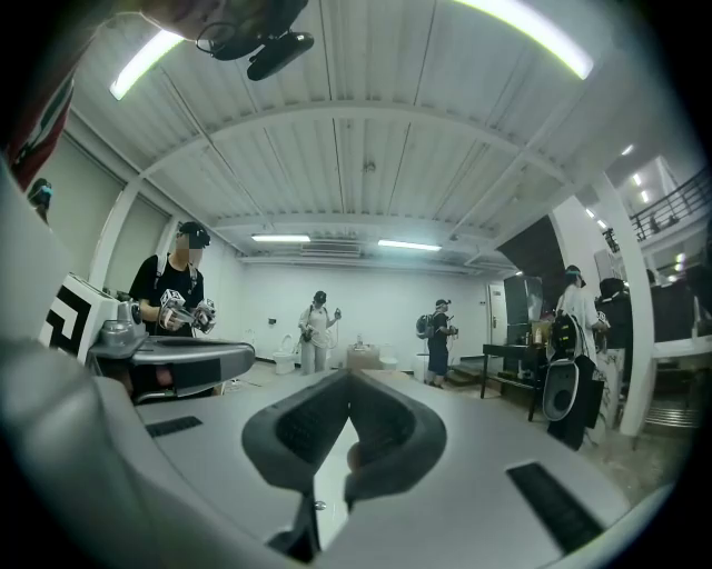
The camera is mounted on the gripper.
closer: pixel column 280, row 238 or pixel column 354, row 207 - pixel column 354, row 207
pixel column 452, row 249–pixel column 287, row 221 distance - 3.32 m
pixel column 452, row 249 distance from lens - 3.25 m
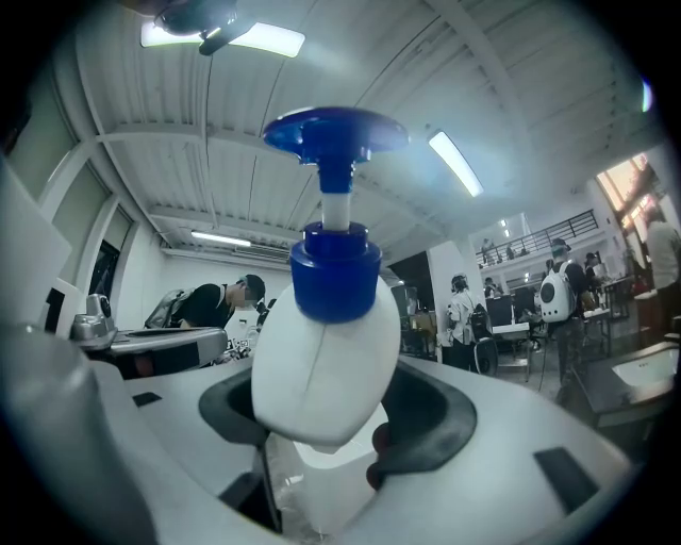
closer: pixel column 267, row 290 or pixel column 330, row 303 - pixel column 330, row 303
pixel column 375, row 219–pixel column 243, row 201 distance - 2.29 m
pixel column 243, row 201 distance from lens - 2.20 m
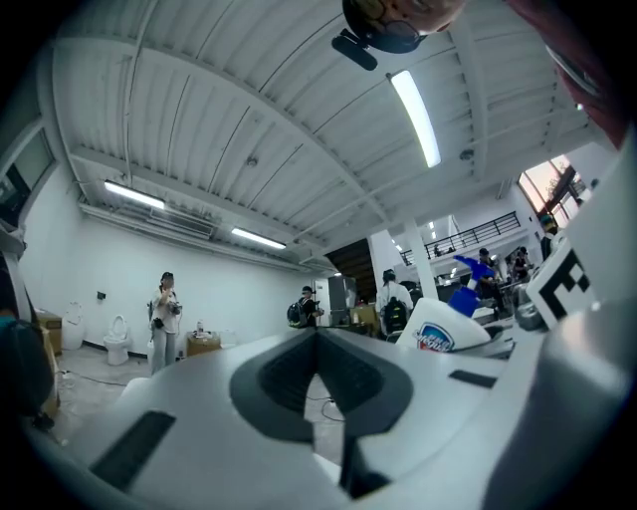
closer: pixel column 420, row 164 or pixel column 217, row 266 - pixel column 420, row 164
pixel column 420, row 164–pixel column 402, row 277 distance - 2.89 m
pixel column 416, row 140 distance from lens - 1.39 m
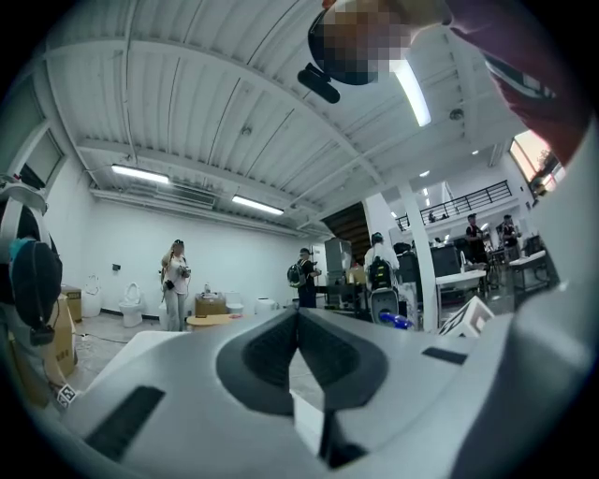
closer: pixel column 290, row 149 or pixel column 341, row 253 - pixel column 290, row 149
pixel column 414, row 264–pixel column 355, row 242 distance - 2.02 m
pixel column 234, row 202 distance from lens - 3.30 m
